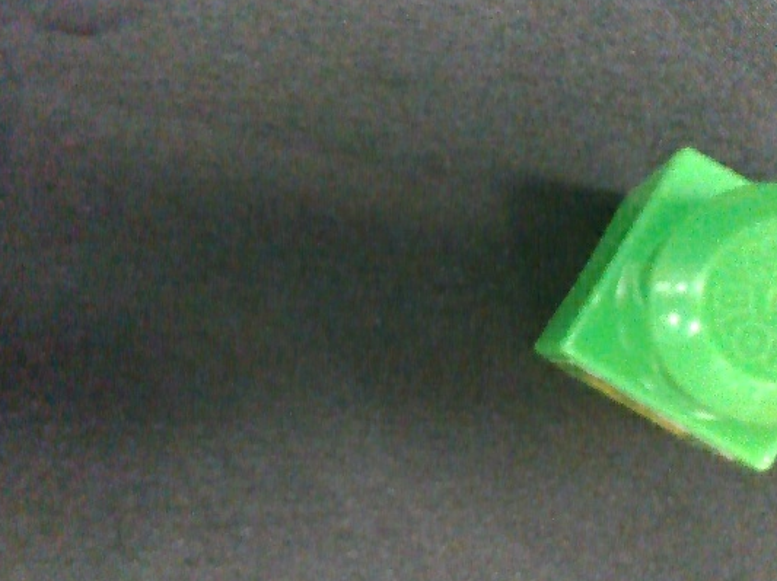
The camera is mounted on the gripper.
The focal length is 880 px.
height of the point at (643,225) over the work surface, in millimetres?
37
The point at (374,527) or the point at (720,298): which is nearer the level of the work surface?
point at (374,527)
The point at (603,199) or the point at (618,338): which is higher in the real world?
point at (618,338)
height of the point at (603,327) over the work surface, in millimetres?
37
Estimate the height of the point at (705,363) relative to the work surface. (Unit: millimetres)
55
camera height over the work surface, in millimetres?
151
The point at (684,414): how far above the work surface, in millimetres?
38
